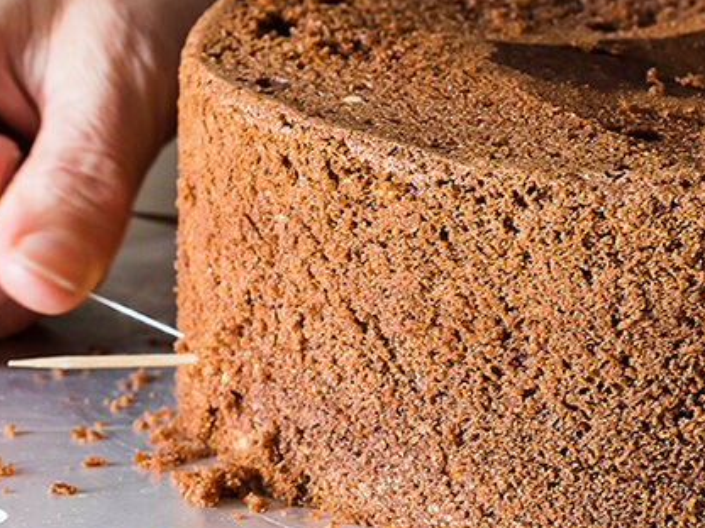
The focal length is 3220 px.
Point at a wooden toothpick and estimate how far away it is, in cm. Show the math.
Location: (105, 361)
Edges: (9, 363), (195, 359)
Apparent size = sqrt((195 - 9)**2 + (363 - 359)**2) = 186 px
Physical size ~ 3.6 cm
Distance from the camera = focal length * physical size / apparent size = 3220 * 3.6 / 186 = 62.3 cm
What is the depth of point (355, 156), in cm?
55.3
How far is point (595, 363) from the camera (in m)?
0.542
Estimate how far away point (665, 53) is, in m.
0.614
